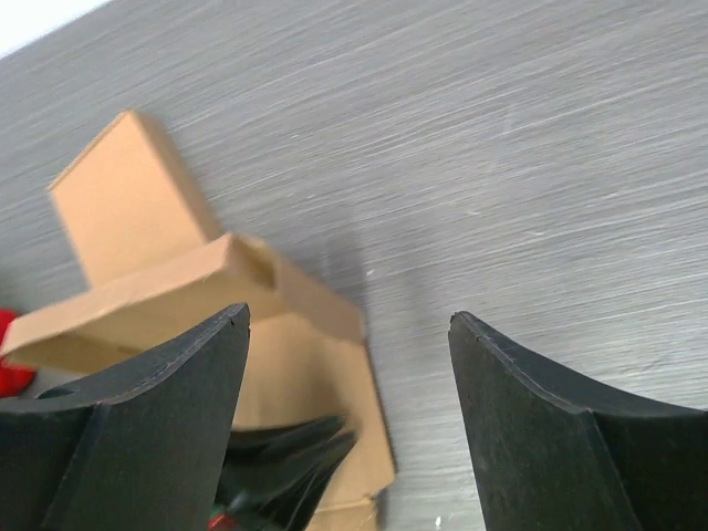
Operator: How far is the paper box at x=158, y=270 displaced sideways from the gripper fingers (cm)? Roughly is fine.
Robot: 12 left
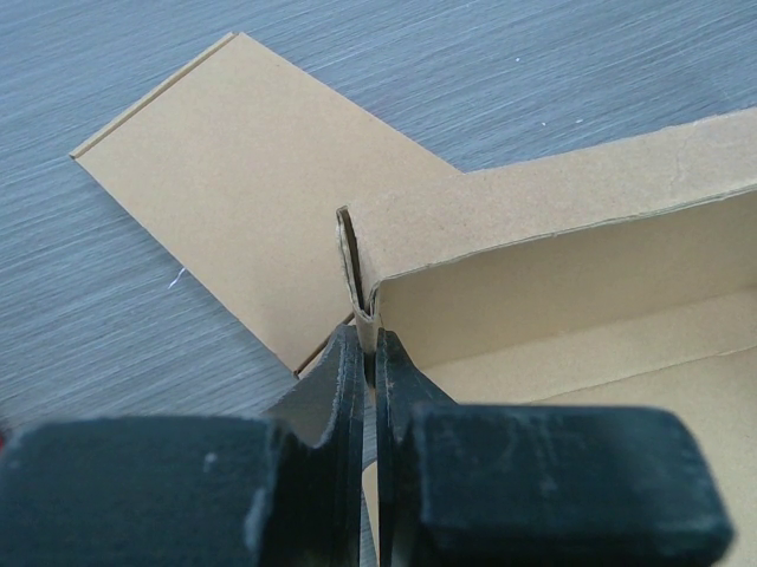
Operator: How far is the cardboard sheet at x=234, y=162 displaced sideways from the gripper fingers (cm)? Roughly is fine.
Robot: 8 left
